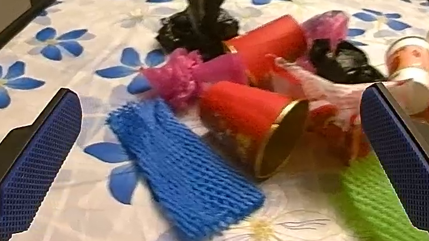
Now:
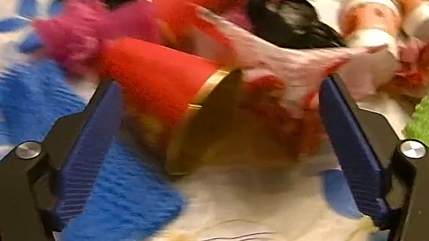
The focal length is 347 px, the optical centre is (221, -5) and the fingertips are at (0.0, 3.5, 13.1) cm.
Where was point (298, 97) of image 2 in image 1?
[346, 117]
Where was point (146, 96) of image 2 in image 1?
[238, 121]
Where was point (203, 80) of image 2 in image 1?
[280, 109]
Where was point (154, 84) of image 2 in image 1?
[244, 114]
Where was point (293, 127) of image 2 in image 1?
[344, 141]
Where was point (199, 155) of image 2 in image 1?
[276, 164]
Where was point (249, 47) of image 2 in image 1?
[313, 85]
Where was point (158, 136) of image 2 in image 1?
[248, 149]
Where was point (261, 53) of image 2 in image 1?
[322, 88]
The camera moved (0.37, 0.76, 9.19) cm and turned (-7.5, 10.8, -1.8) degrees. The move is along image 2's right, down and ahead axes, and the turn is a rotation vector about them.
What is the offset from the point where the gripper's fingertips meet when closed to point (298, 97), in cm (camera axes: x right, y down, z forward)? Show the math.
Match in image 1: (346, 117)
Lens distortion: too large to triangulate
Estimated depth ≈ 19.1 cm
Right of the camera ≈ 4.5 cm
Down from the camera ≈ 5.9 cm
From the fingertips = (right, down, depth) - fingertips = (4.5, 5.9, 19.1) - (0.0, 3.5, 13.1) = (4.5, 2.4, 6.0) cm
Is that point where the fingertips would close? no
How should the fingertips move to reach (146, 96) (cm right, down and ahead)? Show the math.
Match in image 1: (238, 121)
Lens distortion: too large to triangulate
Estimated depth ≈ 21.1 cm
Right of the camera ≈ -4.8 cm
Down from the camera ≈ 6.4 cm
From the fingertips = (right, down, depth) - fingertips = (-4.8, 6.4, 21.1) - (0.0, 3.5, 13.1) = (-4.8, 2.9, 8.0) cm
Is that point where the fingertips would close? no
